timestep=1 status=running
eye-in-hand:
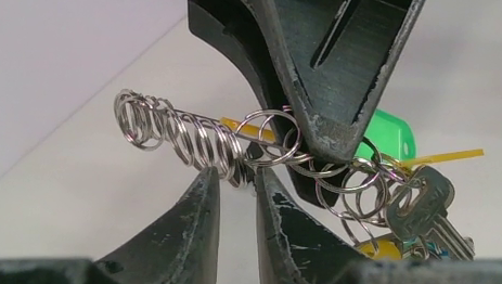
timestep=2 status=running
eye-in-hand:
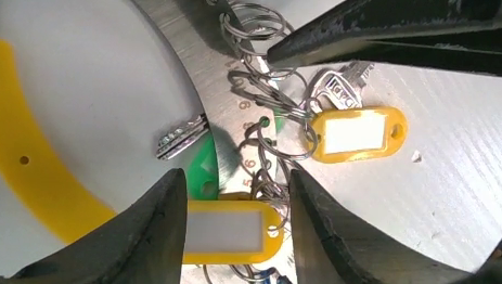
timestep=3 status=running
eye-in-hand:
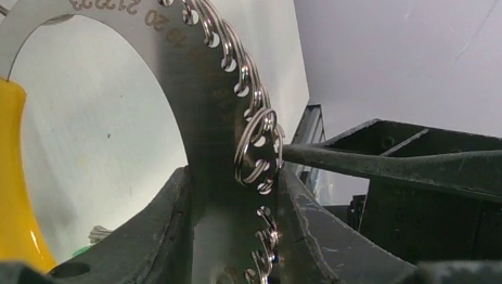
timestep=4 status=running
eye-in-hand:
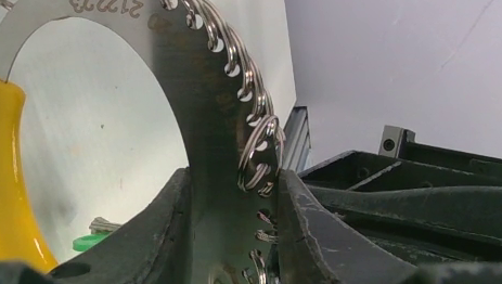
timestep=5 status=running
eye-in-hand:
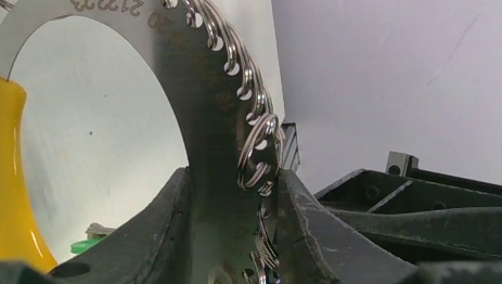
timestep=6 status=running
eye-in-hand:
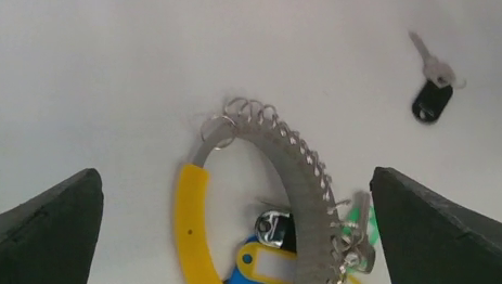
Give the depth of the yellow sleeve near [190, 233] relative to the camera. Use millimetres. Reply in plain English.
Along the camera's viewing axis, the yellow sleeve near [190, 233] is 270 mm out.
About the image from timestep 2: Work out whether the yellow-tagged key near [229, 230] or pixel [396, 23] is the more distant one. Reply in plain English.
Of the yellow-tagged key near [229, 230] and pixel [396, 23], the more distant from the viewpoint is the yellow-tagged key near [229, 230].
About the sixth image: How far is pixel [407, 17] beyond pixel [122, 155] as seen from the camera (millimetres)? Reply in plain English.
Seen from the camera, pixel [407, 17] lies further off than pixel [122, 155] by about 107 mm.
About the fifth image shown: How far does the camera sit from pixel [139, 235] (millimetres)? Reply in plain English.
Seen from the camera, pixel [139, 235] lies at a depth of 90 mm.
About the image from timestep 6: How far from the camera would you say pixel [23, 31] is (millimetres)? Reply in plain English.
The camera depth at pixel [23, 31] is 292 mm.
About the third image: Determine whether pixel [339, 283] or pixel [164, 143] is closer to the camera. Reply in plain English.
For pixel [339, 283] versus pixel [164, 143], closer to the camera is pixel [339, 283].
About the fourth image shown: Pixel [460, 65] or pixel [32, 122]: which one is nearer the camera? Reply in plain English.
Out of pixel [460, 65] and pixel [32, 122], closest to the camera is pixel [32, 122].
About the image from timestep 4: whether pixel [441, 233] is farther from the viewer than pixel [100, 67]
no
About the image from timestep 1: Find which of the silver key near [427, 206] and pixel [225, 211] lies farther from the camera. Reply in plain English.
Of the silver key near [427, 206] and pixel [225, 211], the camera is farther from pixel [225, 211].
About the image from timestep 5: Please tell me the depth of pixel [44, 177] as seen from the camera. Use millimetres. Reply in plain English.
The depth of pixel [44, 177] is 193 mm.
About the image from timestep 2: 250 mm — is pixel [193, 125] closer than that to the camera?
yes
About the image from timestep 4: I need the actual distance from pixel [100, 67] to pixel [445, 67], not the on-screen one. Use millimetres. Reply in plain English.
Measured point to point, pixel [100, 67] and pixel [445, 67] are 647 mm apart.
